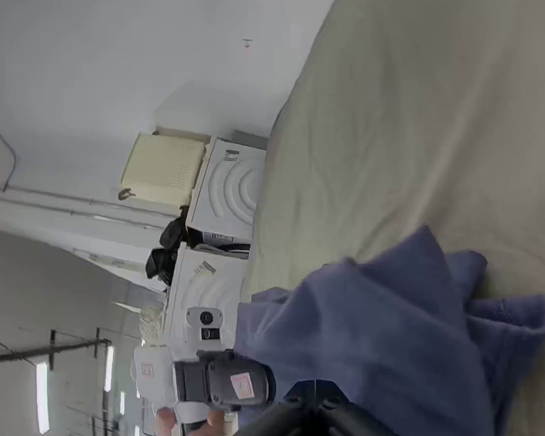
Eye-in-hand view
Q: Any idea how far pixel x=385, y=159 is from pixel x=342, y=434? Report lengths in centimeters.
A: About 17.6 cm apart.
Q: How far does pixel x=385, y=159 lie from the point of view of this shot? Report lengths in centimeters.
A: Its depth is about 18.5 cm.
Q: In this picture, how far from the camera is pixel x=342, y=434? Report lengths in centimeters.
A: The camera is 6.0 cm from pixel x=342, y=434.
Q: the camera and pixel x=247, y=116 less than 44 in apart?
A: No.
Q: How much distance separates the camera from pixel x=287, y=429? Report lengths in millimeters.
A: That's 65 mm.
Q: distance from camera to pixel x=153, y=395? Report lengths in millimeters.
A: I'd say 243 mm.
